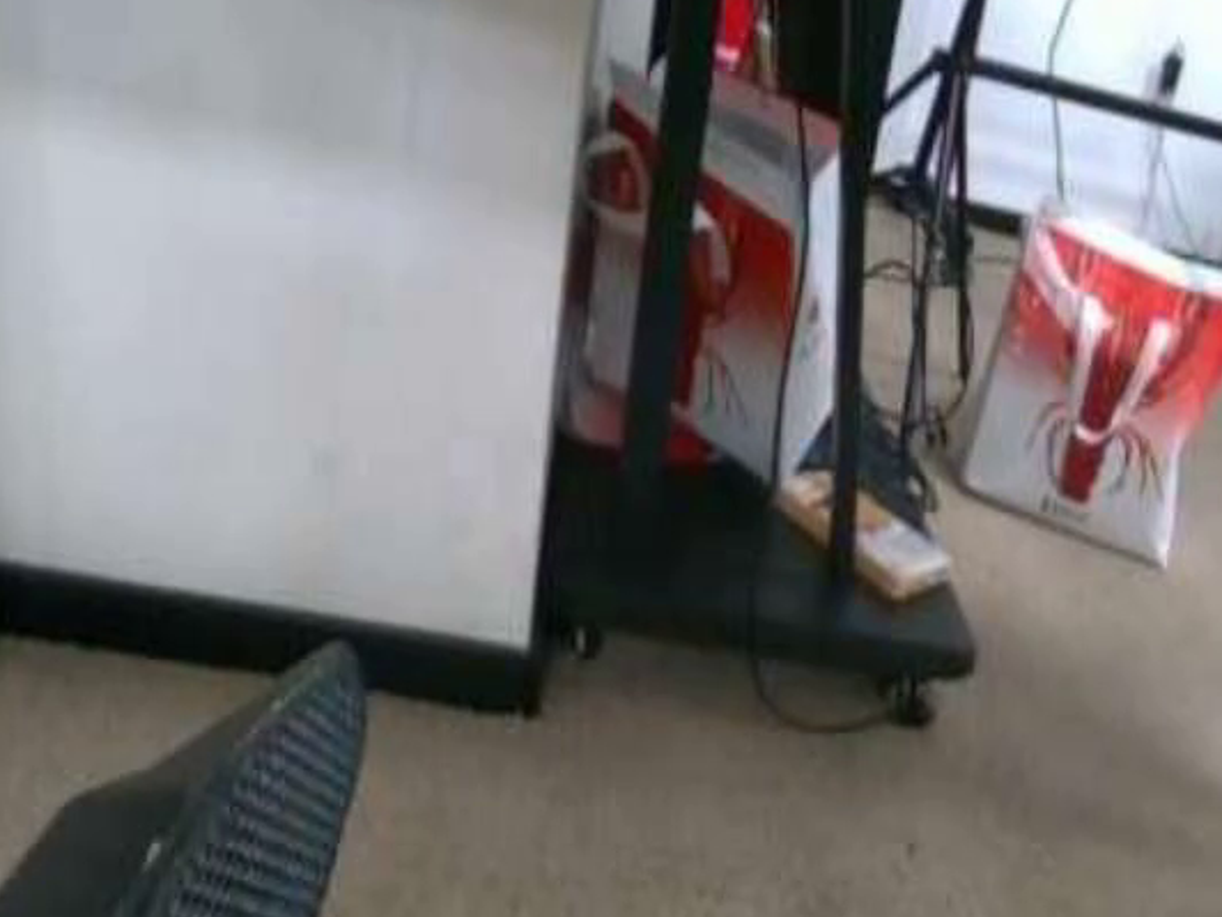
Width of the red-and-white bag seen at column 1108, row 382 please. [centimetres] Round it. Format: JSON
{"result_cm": 27}
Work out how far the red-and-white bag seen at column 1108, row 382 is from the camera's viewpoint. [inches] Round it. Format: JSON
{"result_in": 55}
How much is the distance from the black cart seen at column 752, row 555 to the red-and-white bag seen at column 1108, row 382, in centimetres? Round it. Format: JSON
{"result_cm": 58}
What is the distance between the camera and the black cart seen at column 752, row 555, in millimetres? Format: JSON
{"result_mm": 1073}
